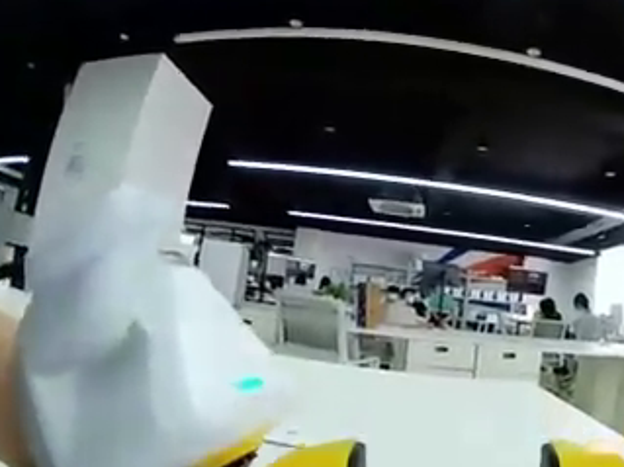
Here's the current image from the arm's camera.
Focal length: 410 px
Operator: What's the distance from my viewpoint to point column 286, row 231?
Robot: About 5.35 m.
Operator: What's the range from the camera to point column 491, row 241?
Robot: It's 4.64 m away.
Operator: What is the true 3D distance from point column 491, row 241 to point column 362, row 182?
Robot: About 1.77 m, straight-line.
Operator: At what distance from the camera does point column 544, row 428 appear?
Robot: Somewhere near 0.62 m.
